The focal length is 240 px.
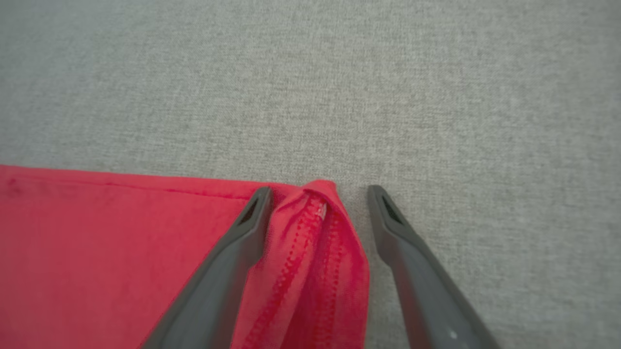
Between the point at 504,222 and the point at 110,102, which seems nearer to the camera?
the point at 504,222

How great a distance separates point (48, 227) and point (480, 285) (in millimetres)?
196

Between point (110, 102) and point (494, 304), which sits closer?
point (494, 304)

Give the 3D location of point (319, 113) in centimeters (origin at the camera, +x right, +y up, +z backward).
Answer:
(0.5, 2.9, -11.4)

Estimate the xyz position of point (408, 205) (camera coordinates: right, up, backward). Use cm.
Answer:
(4.0, -1.3, -9.8)

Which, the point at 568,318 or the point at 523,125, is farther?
the point at 523,125

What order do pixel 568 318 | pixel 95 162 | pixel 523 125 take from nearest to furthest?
pixel 568 318 → pixel 523 125 → pixel 95 162

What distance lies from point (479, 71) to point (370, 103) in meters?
0.05

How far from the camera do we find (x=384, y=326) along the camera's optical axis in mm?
88

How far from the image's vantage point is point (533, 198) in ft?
0.30

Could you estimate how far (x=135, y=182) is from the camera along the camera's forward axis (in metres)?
0.12

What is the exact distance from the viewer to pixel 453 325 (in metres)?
0.05

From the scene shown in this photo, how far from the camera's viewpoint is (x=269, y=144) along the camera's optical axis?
0.11m

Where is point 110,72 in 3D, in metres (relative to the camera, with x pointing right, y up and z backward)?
(-0.121, 0.062, -0.141)

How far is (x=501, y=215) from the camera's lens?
0.303ft

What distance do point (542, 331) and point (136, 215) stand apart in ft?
0.56

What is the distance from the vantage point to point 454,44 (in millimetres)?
118

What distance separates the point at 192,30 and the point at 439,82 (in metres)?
0.14

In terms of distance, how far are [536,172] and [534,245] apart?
0.03 meters

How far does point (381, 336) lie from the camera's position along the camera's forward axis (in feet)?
0.29

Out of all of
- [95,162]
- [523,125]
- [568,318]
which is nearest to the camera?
[568,318]

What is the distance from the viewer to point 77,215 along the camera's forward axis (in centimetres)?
11.3

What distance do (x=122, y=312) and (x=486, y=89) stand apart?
0.19m
